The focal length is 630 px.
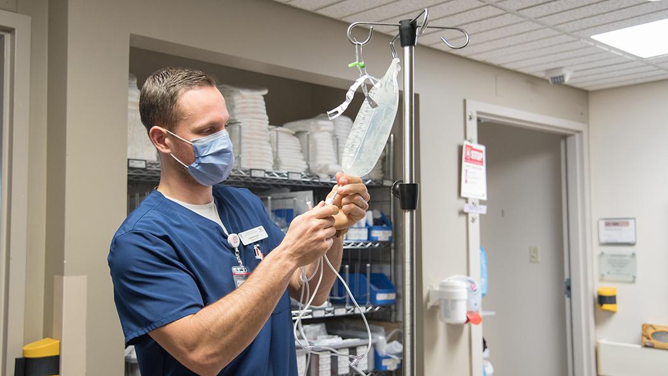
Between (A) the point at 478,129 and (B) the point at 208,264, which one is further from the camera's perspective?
(A) the point at 478,129

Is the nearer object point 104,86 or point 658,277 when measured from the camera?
point 104,86

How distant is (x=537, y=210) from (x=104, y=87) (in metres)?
3.40

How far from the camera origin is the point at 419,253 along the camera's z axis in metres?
3.28

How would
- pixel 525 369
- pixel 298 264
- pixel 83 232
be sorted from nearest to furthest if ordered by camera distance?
1. pixel 298 264
2. pixel 83 232
3. pixel 525 369

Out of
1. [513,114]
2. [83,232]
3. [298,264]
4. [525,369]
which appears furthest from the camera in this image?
[525,369]

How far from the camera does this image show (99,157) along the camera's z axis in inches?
84.7

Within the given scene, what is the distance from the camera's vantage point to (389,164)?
340 cm

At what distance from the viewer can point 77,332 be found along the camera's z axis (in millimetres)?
2092

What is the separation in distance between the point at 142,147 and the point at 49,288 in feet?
2.00

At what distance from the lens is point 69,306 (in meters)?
2.06

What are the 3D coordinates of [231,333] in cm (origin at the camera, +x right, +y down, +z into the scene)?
(-20, 28, 122)

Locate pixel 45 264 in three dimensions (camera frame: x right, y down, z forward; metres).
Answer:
(-0.99, 0.26, 2.17)

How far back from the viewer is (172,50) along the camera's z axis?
246 centimetres

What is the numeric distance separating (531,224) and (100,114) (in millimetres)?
3421

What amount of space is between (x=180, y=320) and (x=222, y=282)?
0.19 m

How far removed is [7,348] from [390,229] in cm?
188

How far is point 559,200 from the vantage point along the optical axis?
14.9ft

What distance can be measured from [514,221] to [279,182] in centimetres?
241

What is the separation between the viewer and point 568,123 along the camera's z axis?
4230 millimetres

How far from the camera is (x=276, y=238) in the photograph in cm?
169

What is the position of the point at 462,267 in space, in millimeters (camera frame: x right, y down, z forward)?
(707, 437, 3480)

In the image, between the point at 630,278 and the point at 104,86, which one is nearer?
the point at 104,86
